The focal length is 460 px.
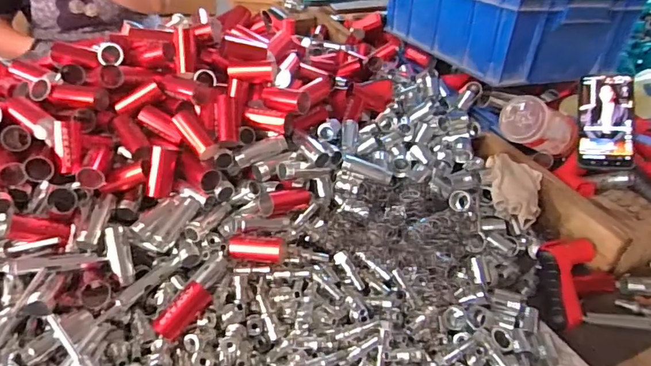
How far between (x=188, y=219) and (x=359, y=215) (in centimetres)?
21.1

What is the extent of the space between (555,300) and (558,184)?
0.180 m

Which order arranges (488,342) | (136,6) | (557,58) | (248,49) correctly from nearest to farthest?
(488,342)
(248,49)
(557,58)
(136,6)

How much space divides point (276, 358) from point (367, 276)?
149mm

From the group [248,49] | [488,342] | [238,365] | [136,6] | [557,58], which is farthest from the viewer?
[136,6]

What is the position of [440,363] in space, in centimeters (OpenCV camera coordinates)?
(13.4, 20.9, 53.5)

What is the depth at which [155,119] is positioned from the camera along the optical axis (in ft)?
2.016

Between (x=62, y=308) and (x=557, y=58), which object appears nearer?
(x=62, y=308)

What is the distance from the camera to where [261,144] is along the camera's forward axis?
0.616 meters

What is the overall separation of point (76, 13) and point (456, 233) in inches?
49.75

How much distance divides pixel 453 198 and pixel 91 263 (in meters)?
0.492

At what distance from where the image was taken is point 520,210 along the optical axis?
668 millimetres

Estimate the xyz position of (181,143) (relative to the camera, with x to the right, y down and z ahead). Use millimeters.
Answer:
(-187, -51, 600)

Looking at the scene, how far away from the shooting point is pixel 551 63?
2.544 feet

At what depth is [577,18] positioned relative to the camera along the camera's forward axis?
0.721m

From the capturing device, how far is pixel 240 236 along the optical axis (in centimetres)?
54.2

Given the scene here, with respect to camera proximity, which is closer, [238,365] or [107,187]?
[238,365]

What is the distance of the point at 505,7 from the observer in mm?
710

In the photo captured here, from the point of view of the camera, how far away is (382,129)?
2.469ft

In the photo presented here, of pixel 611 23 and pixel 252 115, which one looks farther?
pixel 611 23

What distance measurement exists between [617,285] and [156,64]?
0.716 m

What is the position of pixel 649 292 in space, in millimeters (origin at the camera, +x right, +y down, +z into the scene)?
(449, 151, 639)

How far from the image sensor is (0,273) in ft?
1.659
